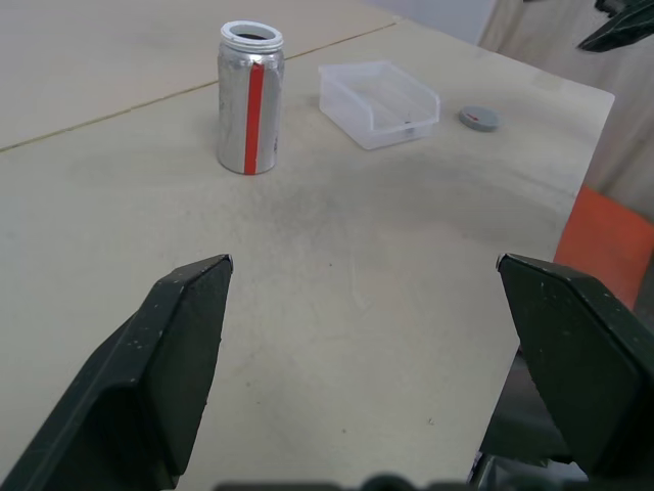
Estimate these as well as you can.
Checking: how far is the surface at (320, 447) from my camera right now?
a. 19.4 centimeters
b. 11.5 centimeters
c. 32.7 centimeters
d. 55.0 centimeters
a
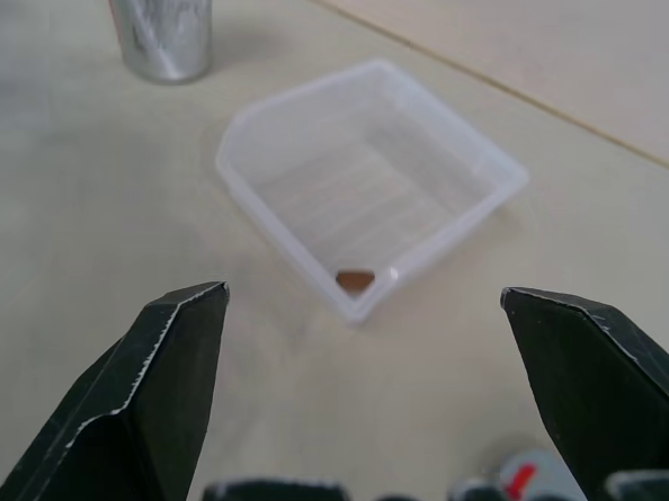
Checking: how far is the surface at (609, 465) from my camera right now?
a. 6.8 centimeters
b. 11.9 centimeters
a
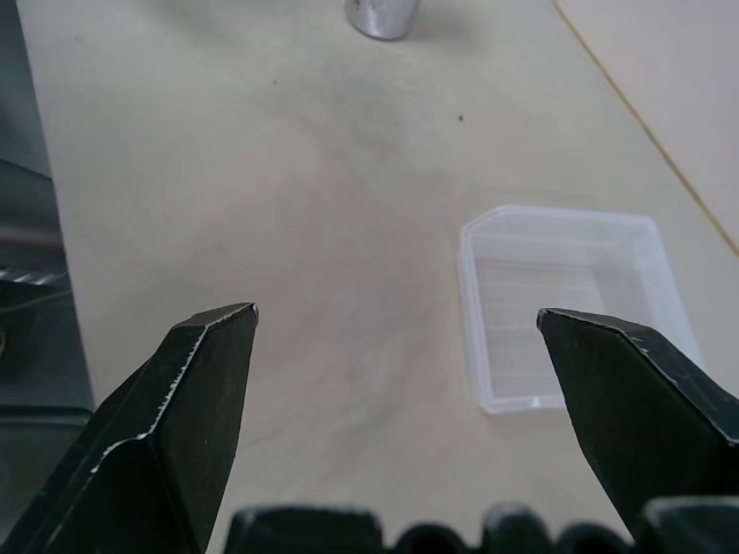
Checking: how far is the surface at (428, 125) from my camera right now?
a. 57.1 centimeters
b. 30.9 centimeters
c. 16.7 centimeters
b
